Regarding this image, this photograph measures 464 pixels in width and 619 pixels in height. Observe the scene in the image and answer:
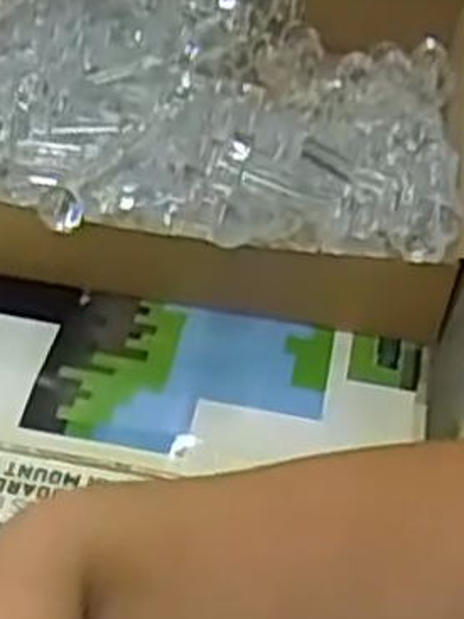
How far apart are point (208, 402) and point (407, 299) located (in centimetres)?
10.8

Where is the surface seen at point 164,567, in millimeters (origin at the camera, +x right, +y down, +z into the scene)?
(-22, 84, 350)

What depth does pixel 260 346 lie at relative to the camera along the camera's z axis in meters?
0.553

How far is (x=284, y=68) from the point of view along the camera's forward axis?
0.702m

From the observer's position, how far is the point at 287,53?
2.336 ft

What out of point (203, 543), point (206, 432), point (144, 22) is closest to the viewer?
point (203, 543)

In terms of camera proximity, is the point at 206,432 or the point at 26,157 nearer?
the point at 206,432

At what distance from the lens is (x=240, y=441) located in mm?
503

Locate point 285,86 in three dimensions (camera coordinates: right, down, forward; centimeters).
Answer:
(3.2, -13.5, 69.0)

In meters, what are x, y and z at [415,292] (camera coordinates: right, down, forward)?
(0.087, -0.007, 0.529)

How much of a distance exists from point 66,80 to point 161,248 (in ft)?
0.387

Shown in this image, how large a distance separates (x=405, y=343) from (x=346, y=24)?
0.267m

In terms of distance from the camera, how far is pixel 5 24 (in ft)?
2.053

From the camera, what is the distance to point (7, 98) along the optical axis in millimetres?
556

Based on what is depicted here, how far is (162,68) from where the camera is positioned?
0.612 meters

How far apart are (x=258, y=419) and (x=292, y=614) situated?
0.140 metres

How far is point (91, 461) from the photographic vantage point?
48.6cm

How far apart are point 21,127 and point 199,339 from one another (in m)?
0.140

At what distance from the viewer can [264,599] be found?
0.375 metres

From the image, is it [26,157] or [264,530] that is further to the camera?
[26,157]

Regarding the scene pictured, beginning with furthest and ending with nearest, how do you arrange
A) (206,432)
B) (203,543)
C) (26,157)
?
(26,157)
(206,432)
(203,543)

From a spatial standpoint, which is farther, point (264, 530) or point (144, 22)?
point (144, 22)

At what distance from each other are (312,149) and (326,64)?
0.603 feet
